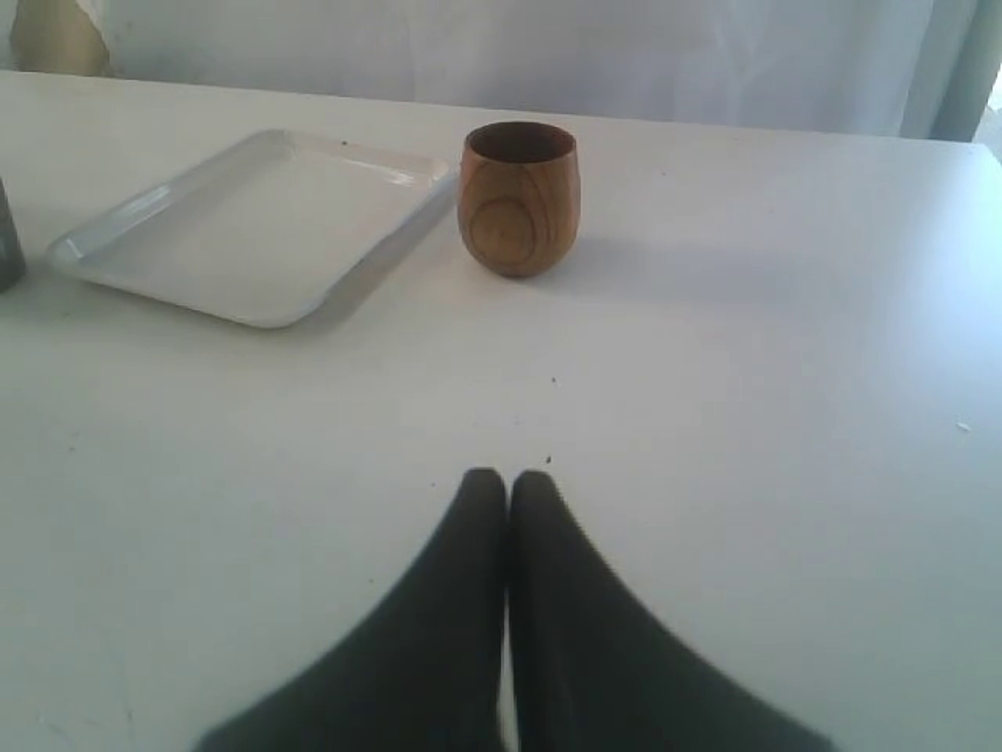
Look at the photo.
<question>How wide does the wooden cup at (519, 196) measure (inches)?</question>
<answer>2.8</answer>
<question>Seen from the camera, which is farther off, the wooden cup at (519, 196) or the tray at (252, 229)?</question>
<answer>tray</answer>
